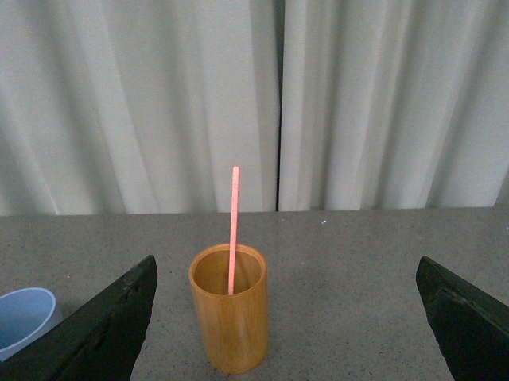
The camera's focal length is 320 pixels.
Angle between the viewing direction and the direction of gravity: 61°
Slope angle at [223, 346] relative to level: 88°
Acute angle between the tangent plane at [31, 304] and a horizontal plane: 76°
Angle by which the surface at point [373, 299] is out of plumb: 90°
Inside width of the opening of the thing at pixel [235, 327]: 8 cm
